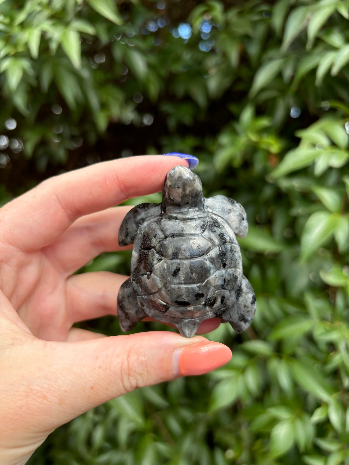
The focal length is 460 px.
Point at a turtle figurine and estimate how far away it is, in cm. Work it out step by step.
Location: (185, 258)
Edge pixels: (181, 166), (188, 336)
Span in pixels = √((188 - 181)² + (336 - 166)²) = 170 px
Real span ≈ 6.0 cm
Distance = focal length × real span / span in pixels = 460 × 6.0 / 170 = 16.2 cm
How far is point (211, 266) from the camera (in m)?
0.157
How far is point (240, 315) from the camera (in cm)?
17.0
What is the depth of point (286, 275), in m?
0.205
